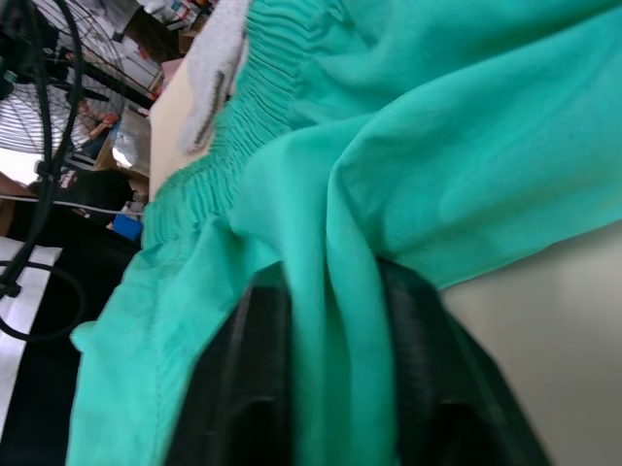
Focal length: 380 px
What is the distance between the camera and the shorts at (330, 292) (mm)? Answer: 74 millimeters
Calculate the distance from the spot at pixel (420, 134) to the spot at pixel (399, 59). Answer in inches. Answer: 1 inch
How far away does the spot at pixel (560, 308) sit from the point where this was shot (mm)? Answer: 77 millimeters
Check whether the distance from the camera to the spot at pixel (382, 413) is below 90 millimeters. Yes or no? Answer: yes
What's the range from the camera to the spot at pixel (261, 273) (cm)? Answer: 8 centimeters
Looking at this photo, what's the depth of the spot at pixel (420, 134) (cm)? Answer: 8 centimeters
